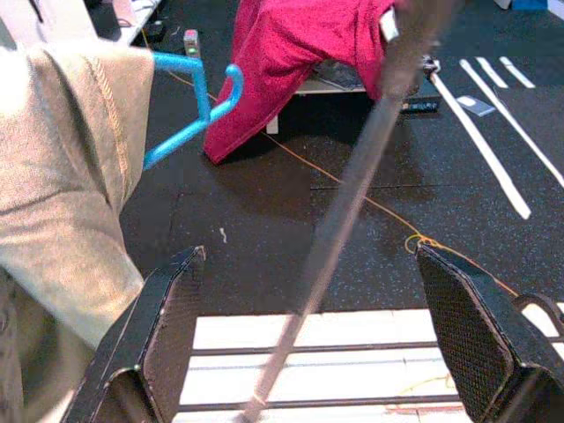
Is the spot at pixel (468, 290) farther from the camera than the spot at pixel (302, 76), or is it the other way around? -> spot at pixel (302, 76)
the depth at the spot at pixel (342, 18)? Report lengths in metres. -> 1.043
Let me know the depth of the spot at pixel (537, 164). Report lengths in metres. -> 1.248
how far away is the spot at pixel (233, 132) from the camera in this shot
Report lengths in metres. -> 1.235
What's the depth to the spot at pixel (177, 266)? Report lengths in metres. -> 0.090
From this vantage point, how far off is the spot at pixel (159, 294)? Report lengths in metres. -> 0.079
